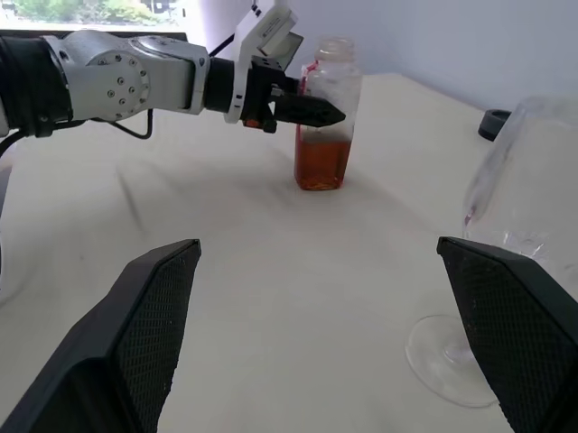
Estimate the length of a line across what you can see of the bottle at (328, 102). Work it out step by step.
Physical span ≈ 15.4 cm
Edges: (319, 189), (336, 37)
Span in pixels = √((336 - 319)² + (189 - 37)²) = 153 px
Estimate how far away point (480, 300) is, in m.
0.082
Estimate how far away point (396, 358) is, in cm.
23.3
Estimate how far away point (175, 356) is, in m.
0.081
